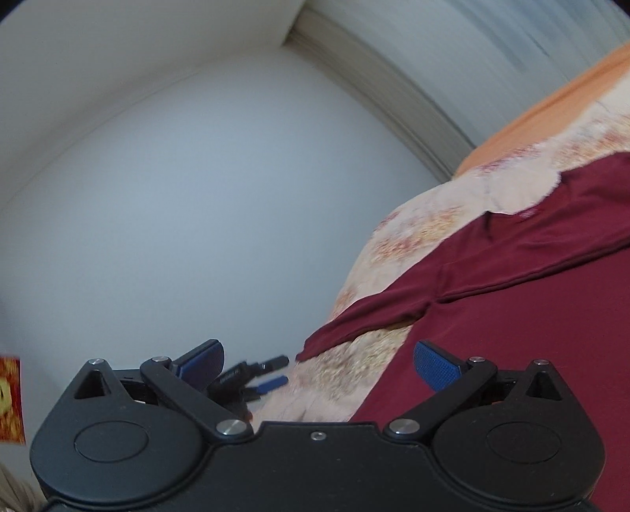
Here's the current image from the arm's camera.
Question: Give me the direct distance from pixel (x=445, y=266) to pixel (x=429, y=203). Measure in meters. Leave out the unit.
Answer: 0.30

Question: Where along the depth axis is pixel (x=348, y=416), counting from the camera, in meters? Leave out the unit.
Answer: 0.39

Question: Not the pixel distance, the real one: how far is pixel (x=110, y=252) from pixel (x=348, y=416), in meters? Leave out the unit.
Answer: 1.57

